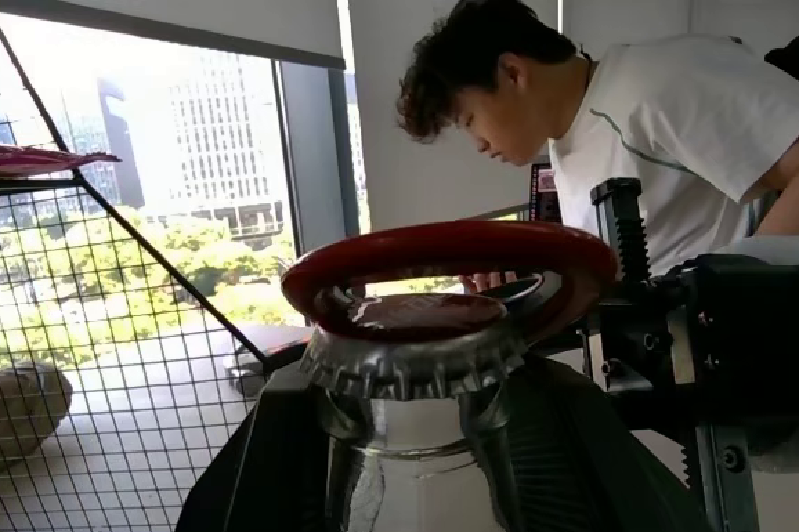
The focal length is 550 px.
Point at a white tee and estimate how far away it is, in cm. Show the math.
Position in the image: (687, 114)
Opposite edges: (585, 96), (760, 193)
Size in pixels = sqrt((760 - 585)^2 + (193 - 96)^2) = 200 px
Actual size: about 29.4 cm
Depth = focal length * actual size / size in pixels = 550 * 29.4 / 200 = 80.8 cm
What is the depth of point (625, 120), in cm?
82.7
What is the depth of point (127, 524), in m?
0.316
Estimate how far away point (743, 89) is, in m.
0.736
